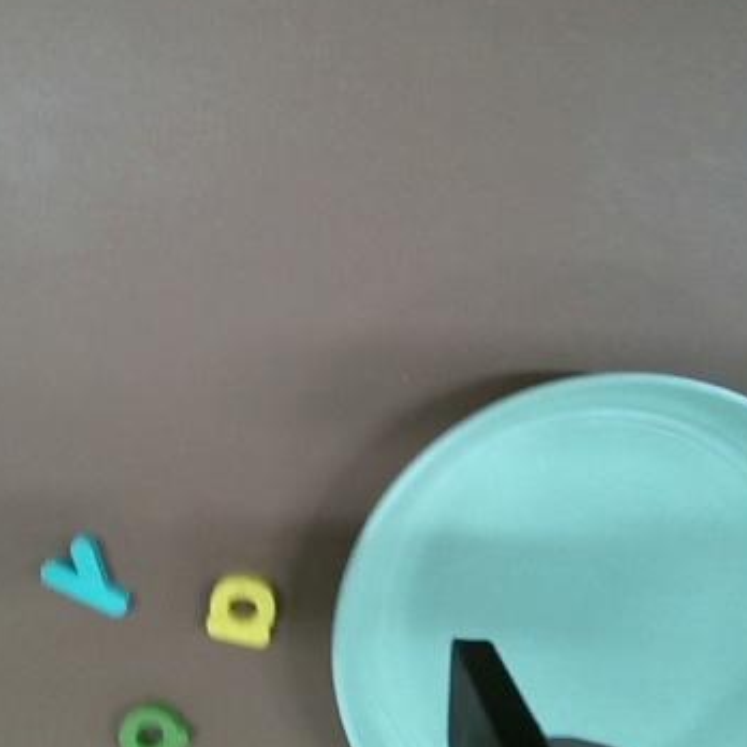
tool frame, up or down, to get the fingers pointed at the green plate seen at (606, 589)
Down
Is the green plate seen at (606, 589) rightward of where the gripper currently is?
Yes
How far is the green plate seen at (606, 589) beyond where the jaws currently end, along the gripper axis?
5.6 in
